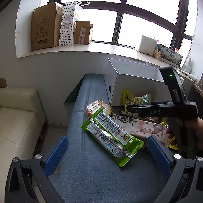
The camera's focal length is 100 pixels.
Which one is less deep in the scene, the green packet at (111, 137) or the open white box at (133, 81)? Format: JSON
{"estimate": "green packet"}

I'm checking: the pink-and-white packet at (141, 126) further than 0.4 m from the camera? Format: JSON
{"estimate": false}

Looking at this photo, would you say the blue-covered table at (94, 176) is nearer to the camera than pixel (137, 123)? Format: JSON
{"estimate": true}

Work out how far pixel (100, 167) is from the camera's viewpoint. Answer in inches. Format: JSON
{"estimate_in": 7.1}

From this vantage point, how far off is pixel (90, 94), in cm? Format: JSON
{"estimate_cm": 38.7}

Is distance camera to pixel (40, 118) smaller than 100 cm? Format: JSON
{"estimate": true}

